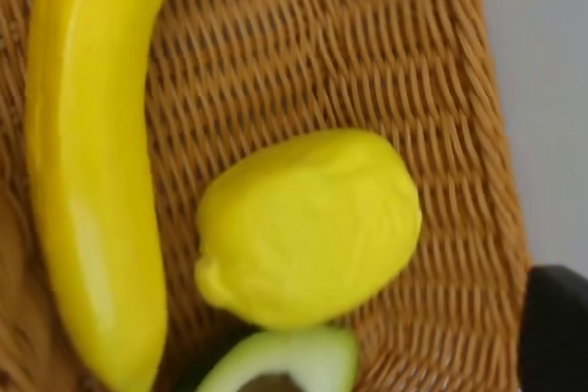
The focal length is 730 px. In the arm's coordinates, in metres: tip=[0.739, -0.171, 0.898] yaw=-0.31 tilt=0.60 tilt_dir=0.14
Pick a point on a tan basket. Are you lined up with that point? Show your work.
Tan basket: pixel (325, 11)
Spot straight below the gripper: (36, 185)
Gap right in the image ≈ 0.121 m
Gap up in the image ≈ 0.048 m
Image right, in the arm's axes = (cos(yaw), sin(yaw)) = (cos(-0.31), sin(-0.31)) = (0.952, -0.305)
Image up, in the arm's axes = (-sin(yaw), cos(yaw)) = (0.305, 0.952)
Move = gap right × image right + gap up × image up = 0.121 × (0.952, -0.305) + 0.048 × (0.305, 0.952) = (0.130, 0.009) m
Target = tip + move = (0.739, -0.171) + (0.130, 0.009) = (0.869, -0.162) m
Length of the move = √(0.130² + 0.009²) = 0.130 m
Lined up (within 0.02 m)? 0.130 ≥ 0.02, so no
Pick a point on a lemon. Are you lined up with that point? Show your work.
Lemon: pixel (308, 224)
Spot straight below the gripper: (36, 185)
Gap right in the image ≈ 0.073 m
Gap up in the image ≈ -0.015 m
Image right, in the arm's axes = (cos(yaw), sin(yaw)) = (cos(-0.31), sin(-0.31)) = (0.952, -0.305)
Image up, in the arm's axes = (-sin(yaw), cos(yaw)) = (0.305, 0.952)
Move = gap right × image right + gap up × image up = 0.073 × (0.952, -0.305) + (-0.015) × (0.305, 0.952) = (0.065, -0.037) m
Target = tip + move = (0.739, -0.171) + (0.065, -0.037) = (0.804, -0.208) m
Length of the move = √(0.065² + (-0.037)²) = 0.075 m
Lined up (within 0.02 m)? 0.075 ≥ 0.02, so no
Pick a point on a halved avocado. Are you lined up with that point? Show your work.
Halved avocado: pixel (306, 368)
Spot straight below the gripper: (36, 185)
Gap right in the image ≈ 0.087 m
Gap up in the image ≈ -0.073 m
Image right, in the arm's axes = (cos(yaw), sin(yaw)) = (cos(-0.31), sin(-0.31)) = (0.952, -0.305)
Image up, in the arm's axes = (-sin(yaw), cos(yaw)) = (0.305, 0.952)
Move = gap right × image right + gap up × image up = 0.087 × (0.952, -0.305) + (-0.073) × (0.305, 0.952) = (0.061, -0.096) m
Target = tip + move = (0.739, -0.171) + (0.061, -0.096) = (0.800, -0.267) m
Length of the move = √(0.061² + (-0.096)²) = 0.114 m
Lined up (within 0.02 m)? 0.114 ≥ 0.02, so no
